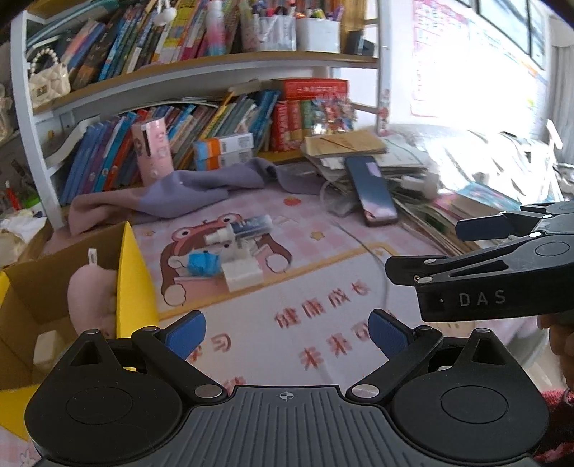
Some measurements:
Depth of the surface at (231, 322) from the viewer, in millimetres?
317 millimetres
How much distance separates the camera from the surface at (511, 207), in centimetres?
36.1 centimetres
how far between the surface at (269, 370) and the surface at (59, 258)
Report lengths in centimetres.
30.7 centimetres
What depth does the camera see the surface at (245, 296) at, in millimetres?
351 millimetres
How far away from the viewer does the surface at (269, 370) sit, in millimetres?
263 millimetres
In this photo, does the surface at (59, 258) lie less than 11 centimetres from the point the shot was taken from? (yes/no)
No
